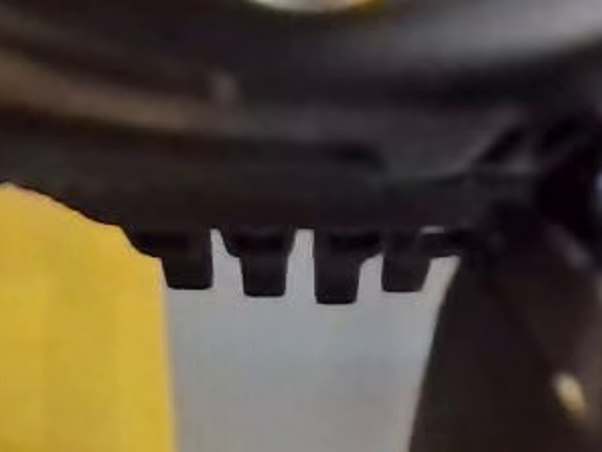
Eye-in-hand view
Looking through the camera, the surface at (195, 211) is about 8 cm away.
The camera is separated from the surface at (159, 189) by 7 cm.
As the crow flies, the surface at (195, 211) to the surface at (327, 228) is 2 cm.
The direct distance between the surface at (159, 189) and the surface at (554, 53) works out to 4 cm.
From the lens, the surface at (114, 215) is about 8 cm away.
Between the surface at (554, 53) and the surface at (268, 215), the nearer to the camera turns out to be the surface at (554, 53).
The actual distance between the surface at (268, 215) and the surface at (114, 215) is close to 2 cm.
